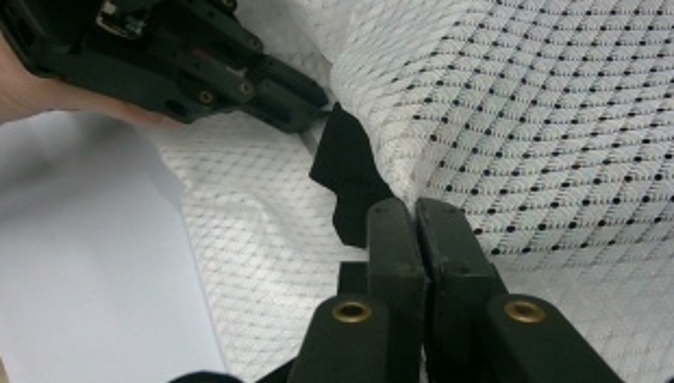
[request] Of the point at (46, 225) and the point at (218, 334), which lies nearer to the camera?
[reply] It's the point at (218, 334).
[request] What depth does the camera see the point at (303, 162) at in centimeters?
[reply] 25.2 centimetres or so.
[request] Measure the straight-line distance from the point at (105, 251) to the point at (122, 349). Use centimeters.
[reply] About 5.4 centimetres apart.
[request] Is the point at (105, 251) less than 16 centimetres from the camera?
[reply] no
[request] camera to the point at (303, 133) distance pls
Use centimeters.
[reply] Roughly 26.1 centimetres.
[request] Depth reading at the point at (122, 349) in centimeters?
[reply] The point at (122, 349) sits about 22.2 centimetres away.
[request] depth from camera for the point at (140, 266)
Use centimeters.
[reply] It's 24.2 centimetres away.
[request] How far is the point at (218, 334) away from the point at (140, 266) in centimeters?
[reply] 5.8 centimetres
